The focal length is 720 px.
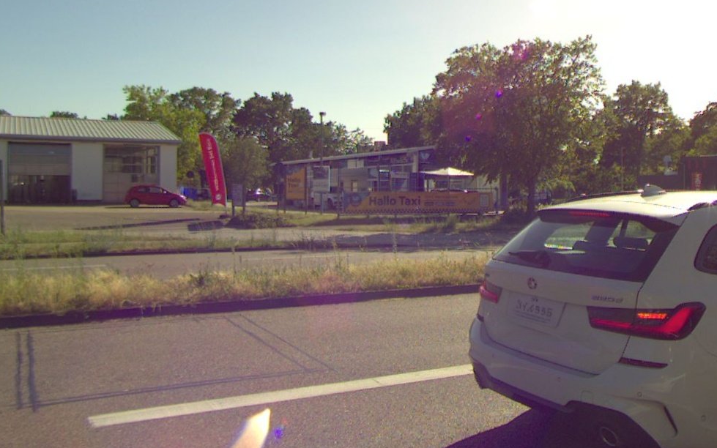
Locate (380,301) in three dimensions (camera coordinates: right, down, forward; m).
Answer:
(0.29, 0.92, 8.96)

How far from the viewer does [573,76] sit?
3263 centimetres

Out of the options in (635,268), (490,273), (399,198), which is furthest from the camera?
(399,198)

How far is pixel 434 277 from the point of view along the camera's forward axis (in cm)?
1012

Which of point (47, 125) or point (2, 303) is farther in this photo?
point (47, 125)

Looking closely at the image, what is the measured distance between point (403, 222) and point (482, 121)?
5.28 m

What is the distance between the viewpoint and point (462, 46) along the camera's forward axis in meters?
31.0

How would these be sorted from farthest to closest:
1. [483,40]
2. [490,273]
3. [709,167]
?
[709,167] > [483,40] > [490,273]

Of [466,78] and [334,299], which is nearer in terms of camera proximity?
[334,299]

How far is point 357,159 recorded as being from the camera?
5342 cm

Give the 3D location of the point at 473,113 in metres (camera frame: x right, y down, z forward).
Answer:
(4.94, -4.55, 30.19)

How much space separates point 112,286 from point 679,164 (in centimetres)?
7637

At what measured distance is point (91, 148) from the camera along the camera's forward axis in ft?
178

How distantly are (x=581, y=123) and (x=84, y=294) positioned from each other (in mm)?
27596

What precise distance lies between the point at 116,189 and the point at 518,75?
1333 inches

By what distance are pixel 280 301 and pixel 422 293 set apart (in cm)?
190

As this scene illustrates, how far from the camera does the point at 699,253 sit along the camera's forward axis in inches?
139

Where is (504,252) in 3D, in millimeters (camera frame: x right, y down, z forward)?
(867, 161, 4214)

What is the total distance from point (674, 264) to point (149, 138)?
5548cm

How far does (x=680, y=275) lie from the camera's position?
332 cm

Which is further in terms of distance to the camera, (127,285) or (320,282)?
(320,282)

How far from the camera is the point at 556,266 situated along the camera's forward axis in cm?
370

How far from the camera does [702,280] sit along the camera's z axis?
335cm
